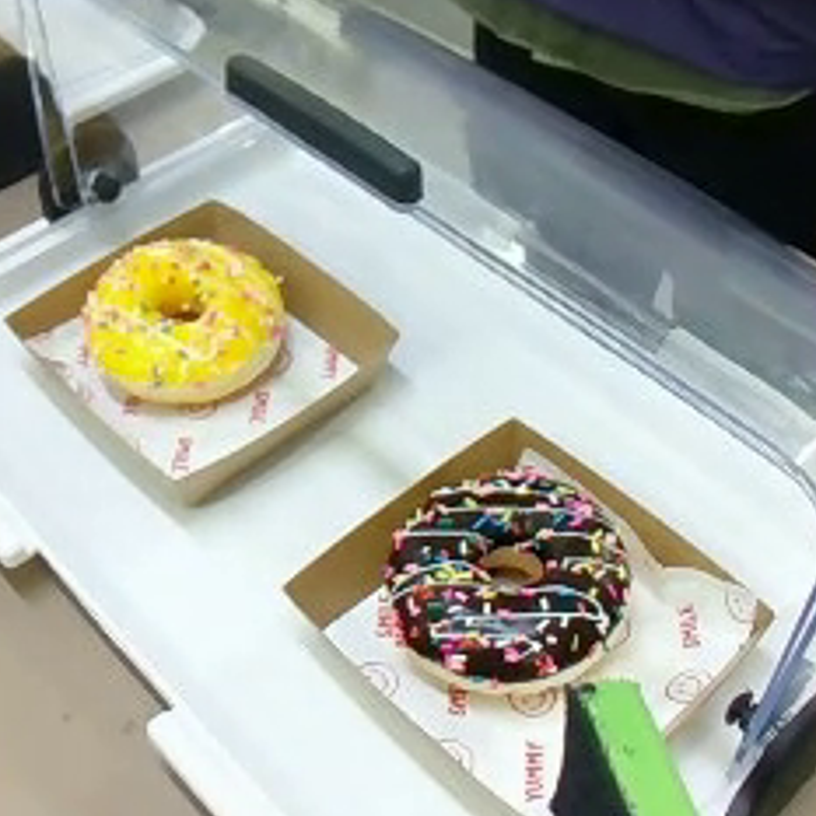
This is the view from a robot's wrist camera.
(1) Which of the chocolate donut at (x=506, y=572) or the yellow donut at (x=187, y=316) does not have the other one to its right, from the camera's view?
[a] the yellow donut [b] the chocolate donut
Solution: b
(2) Counting the chocolate donut at (x=506, y=572) and the yellow donut at (x=187, y=316), how many lie further right in the image than the yellow donut at (x=187, y=316): none or one?
[a] one [b] none
Solution: a
